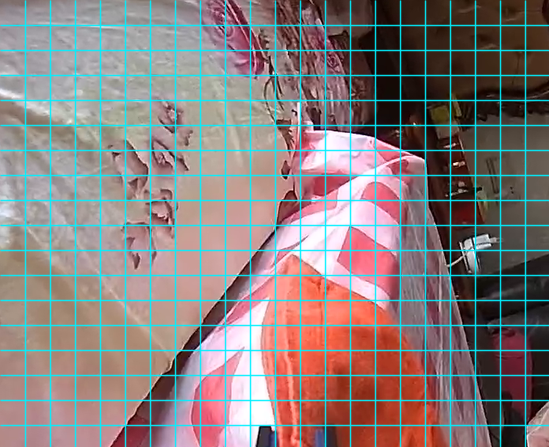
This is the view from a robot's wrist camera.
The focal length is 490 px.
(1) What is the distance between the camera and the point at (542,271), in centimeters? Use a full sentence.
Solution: Relative to the camera, the point at (542,271) sits at a depth of 142.6 cm.
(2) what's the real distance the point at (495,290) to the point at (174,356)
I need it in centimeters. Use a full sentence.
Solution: The estimated distance from the point at (174,356) to the point at (495,290) is 135.8 cm.
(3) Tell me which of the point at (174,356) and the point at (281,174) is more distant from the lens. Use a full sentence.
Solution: Between the point at (174,356) and the point at (281,174), the one lying at greater depth is the point at (281,174).
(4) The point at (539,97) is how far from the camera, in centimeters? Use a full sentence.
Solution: The depth of the point at (539,97) is 135.9 cm.
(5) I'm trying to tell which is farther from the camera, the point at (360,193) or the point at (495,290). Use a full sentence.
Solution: Looking at the point at (360,193) and the point at (495,290), the one further back is the point at (495,290).
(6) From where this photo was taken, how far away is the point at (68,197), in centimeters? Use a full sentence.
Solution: Relative to the camera, the point at (68,197) sits at a depth of 25.9 cm.
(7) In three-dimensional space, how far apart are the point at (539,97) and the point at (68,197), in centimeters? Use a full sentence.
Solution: The segment joining the point at (539,97) and the point at (68,197) has a length of 151.0 cm.
